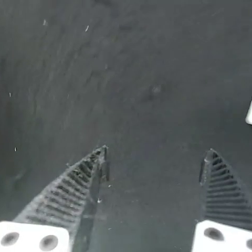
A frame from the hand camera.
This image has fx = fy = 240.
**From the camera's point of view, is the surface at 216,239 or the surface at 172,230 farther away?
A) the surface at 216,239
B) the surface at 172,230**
B) the surface at 172,230

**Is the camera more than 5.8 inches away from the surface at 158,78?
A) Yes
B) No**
A) Yes

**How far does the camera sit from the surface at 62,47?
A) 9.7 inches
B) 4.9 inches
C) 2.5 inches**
A) 9.7 inches

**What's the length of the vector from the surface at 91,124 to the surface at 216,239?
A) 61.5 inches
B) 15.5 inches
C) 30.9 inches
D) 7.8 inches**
D) 7.8 inches

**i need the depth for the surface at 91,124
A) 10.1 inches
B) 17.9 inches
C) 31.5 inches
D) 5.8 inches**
A) 10.1 inches

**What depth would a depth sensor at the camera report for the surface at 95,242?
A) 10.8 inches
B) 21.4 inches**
A) 10.8 inches

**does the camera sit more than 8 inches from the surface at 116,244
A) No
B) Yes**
B) Yes

